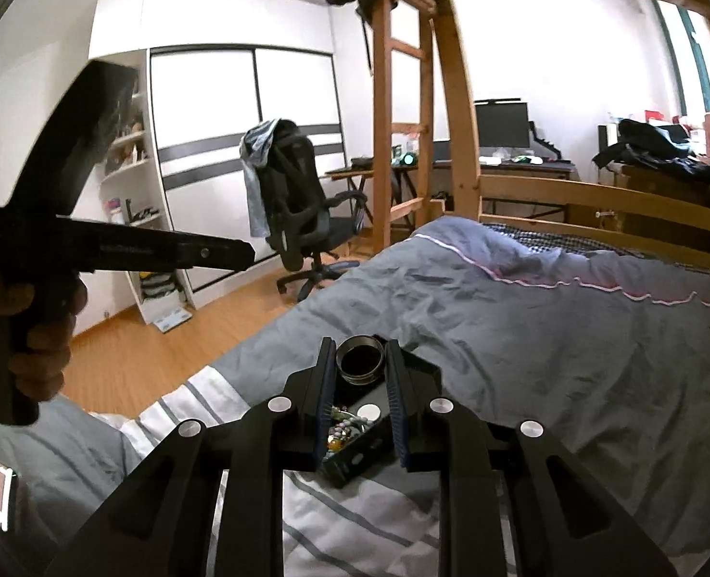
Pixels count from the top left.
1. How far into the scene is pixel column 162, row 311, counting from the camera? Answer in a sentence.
The camera sees pixel column 162, row 311 at a depth of 1903 mm.
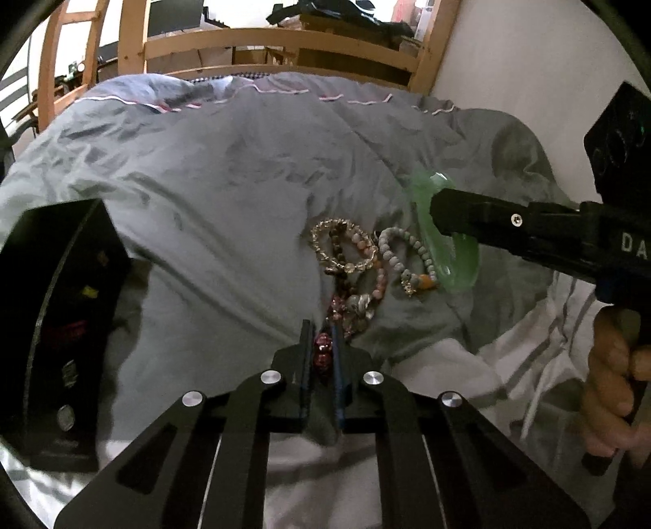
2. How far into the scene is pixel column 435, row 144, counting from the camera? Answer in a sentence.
The camera sees pixel column 435, row 144 at a depth of 337 mm.
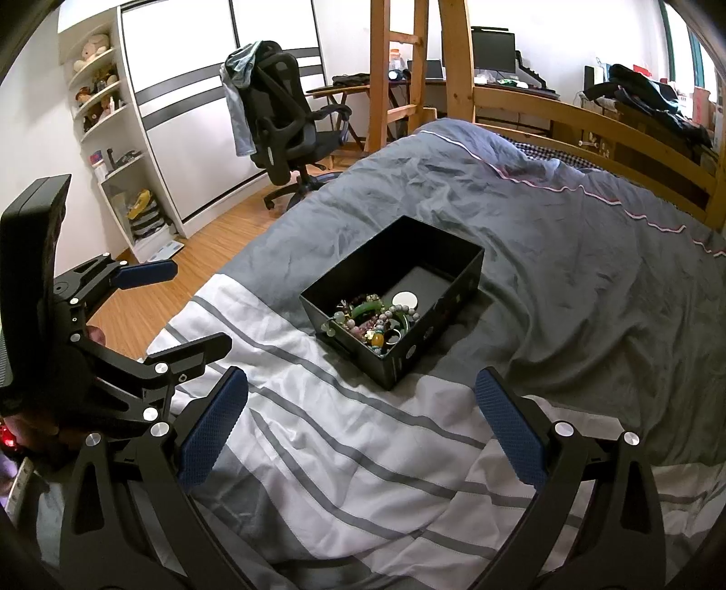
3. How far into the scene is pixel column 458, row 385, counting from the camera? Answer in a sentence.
The camera sees pixel column 458, row 385 at a depth of 232 mm.
